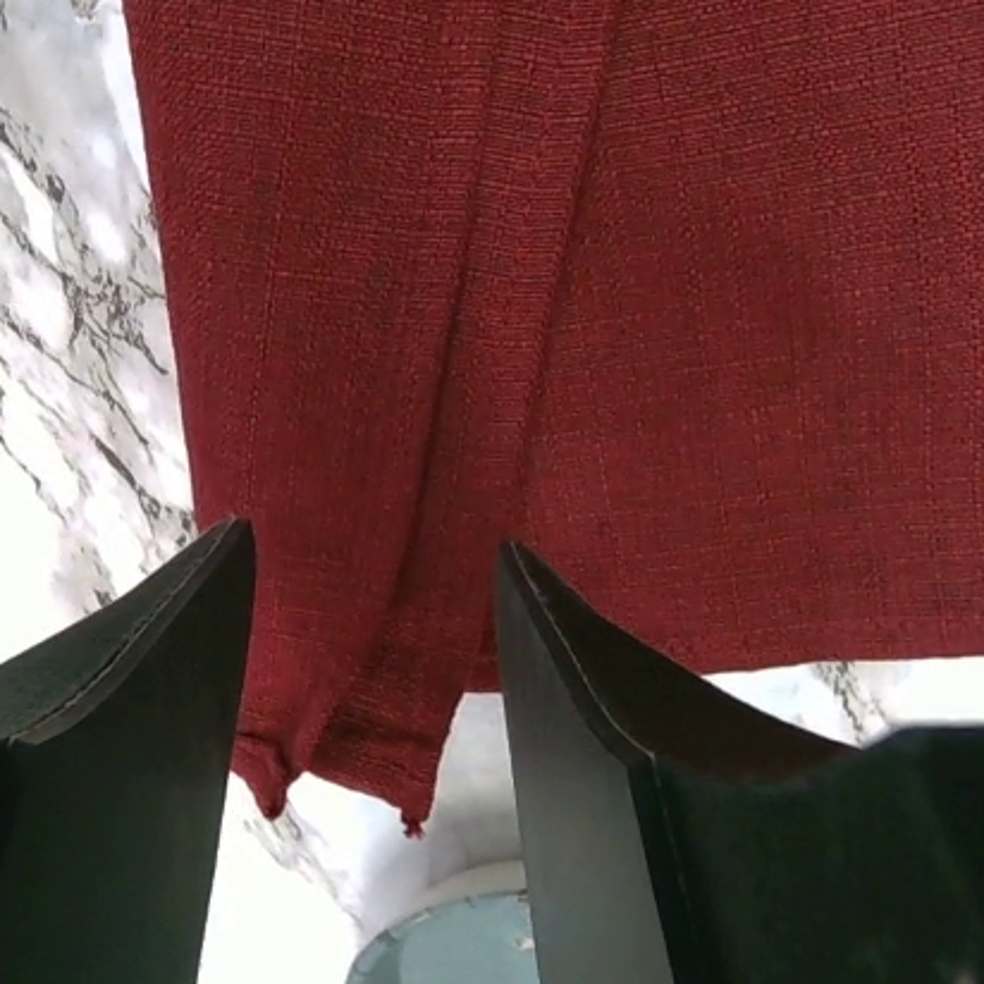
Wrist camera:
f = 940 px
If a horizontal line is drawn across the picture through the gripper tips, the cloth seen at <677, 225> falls above it.
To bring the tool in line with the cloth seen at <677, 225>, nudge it right.
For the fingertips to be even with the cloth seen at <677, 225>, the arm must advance 5 cm.
